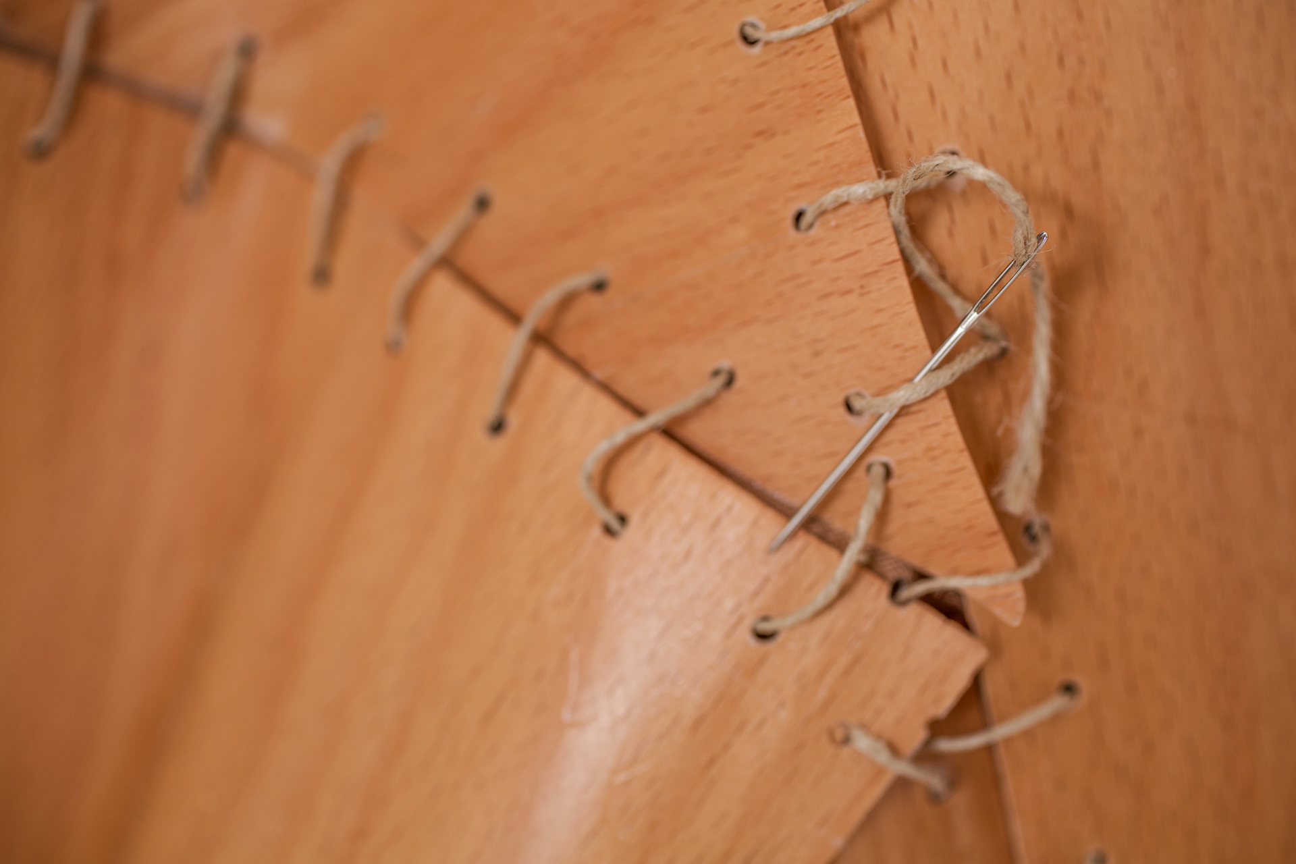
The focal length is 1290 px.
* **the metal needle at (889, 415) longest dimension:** 5.8cm.
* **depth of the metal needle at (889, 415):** 17.4cm.
